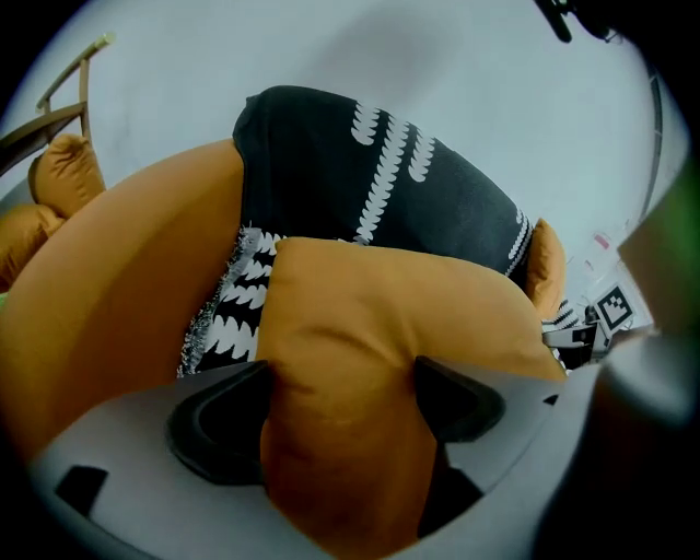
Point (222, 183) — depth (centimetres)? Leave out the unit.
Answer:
16.5
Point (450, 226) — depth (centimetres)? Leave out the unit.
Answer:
37.7
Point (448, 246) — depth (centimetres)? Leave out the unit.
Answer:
41.0
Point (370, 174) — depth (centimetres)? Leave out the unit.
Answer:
28.6
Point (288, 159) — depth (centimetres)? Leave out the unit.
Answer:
24.4
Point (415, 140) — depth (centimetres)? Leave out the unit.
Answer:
26.1
